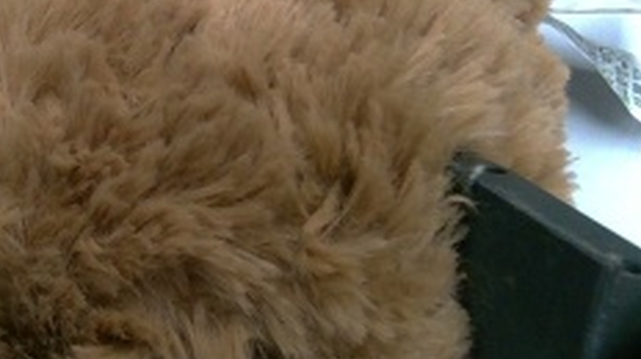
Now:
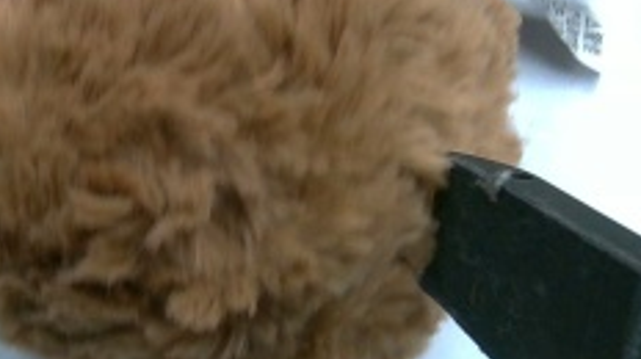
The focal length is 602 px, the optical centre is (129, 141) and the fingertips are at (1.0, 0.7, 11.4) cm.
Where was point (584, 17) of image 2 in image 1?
[631, 68]
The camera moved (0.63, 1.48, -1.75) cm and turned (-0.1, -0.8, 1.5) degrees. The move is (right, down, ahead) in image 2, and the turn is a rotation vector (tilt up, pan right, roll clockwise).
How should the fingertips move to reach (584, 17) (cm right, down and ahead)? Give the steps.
Same point in image 1: (631, 68)
Lens distortion: small
With the camera's turn undone = (631, 68) rotated by (0.1, 0.8, -1.5) degrees = (643, 53)
Shift in x = 643 - 584 = 59 px
Pixels from centre = 643 - 129 = 514 px
Depth = (focal length * move right - pixels from centre * move ahead) / shift = (602 * 0.63 - 514 * (-1.75)) / 59 = (379.26 - (-899.5)) / 59 = 1278.76 / 59 = 21.7 cm
Right of the camera ≈ 16.6 cm
Down from the camera ≈ -4.5 cm
From the fingertips = (right, down, depth) - fingertips = (16.6, -4.5, 21.7) - (1.0, 0.7, 11.4) = (15.6, -5.2, 10.3) cm
Would the fingertips close on that exact spot? no
